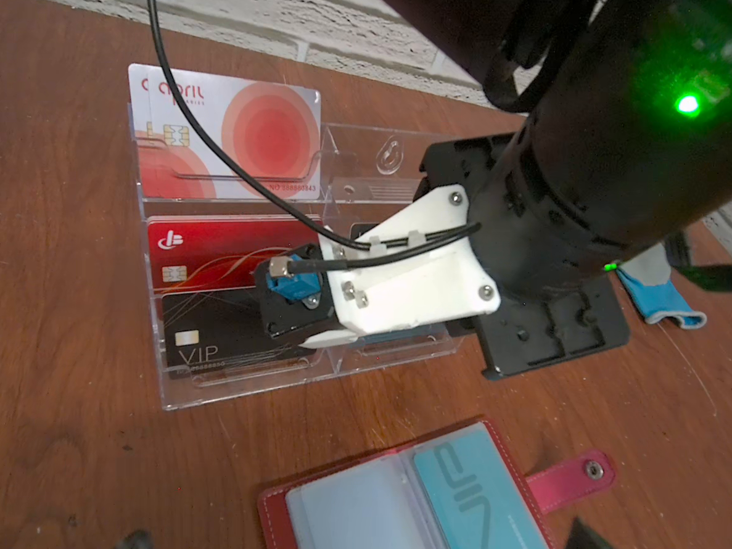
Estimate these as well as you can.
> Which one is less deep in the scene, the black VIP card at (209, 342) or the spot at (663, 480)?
Should be the black VIP card at (209, 342).
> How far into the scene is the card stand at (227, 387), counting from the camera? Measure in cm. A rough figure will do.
23 centimetres.
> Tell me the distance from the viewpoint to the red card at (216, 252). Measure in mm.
About 209 millimetres.
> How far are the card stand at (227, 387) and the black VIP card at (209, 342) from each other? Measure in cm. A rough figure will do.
They're about 3 centimetres apart.
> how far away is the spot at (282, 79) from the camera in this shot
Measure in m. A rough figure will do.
Around 0.46 metres.
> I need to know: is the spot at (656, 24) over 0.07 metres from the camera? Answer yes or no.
Yes
